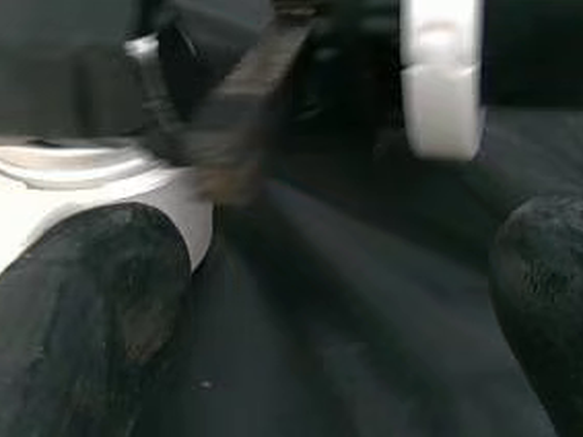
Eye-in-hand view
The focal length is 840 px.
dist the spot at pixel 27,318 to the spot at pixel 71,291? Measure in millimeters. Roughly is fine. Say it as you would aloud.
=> Six millimetres
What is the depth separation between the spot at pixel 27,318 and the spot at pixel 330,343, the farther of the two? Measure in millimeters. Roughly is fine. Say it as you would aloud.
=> One hundred seven millimetres
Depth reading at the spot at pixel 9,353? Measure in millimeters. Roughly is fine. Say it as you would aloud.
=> Sixty-four millimetres
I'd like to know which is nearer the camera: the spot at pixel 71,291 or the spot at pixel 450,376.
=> The spot at pixel 71,291
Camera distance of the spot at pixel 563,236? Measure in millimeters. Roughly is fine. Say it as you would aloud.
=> Eighty-six millimetres
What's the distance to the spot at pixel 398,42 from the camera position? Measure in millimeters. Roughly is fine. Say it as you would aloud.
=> One hundred eighteen millimetres
